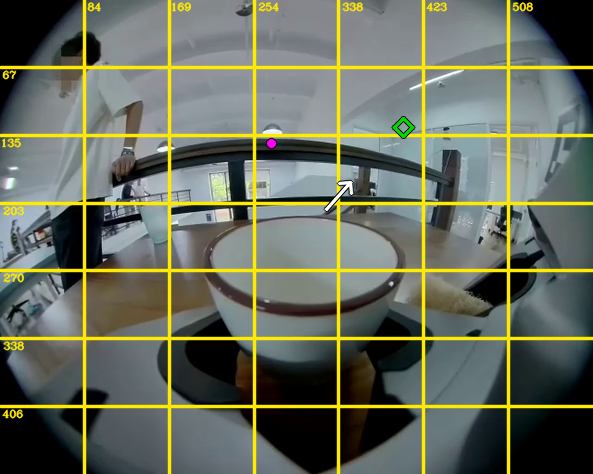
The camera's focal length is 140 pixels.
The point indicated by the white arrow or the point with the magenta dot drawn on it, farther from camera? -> the point indicated by the white arrow
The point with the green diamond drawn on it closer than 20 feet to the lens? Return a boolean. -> true
